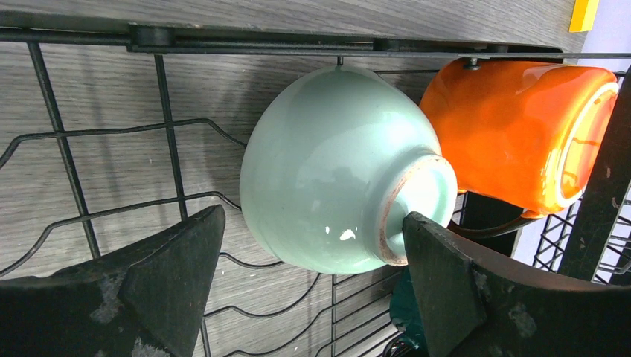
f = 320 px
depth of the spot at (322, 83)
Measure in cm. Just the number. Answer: 13.7
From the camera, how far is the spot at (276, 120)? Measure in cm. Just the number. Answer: 13.4
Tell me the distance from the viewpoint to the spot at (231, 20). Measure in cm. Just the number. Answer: 15.9
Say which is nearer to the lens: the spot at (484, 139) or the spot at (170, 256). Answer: spot at (170, 256)
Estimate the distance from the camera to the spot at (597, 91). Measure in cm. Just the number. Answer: 15.7
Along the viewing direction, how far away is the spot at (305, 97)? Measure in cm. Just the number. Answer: 13.3
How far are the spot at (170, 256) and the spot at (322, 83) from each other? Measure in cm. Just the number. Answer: 8.9
